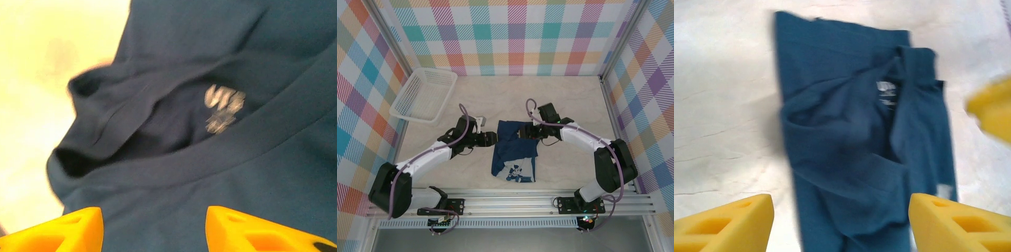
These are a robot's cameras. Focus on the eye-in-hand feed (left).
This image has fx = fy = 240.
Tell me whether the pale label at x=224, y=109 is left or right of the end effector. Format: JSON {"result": "right"}
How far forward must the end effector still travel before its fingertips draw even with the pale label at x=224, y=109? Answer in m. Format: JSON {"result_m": 0.078}
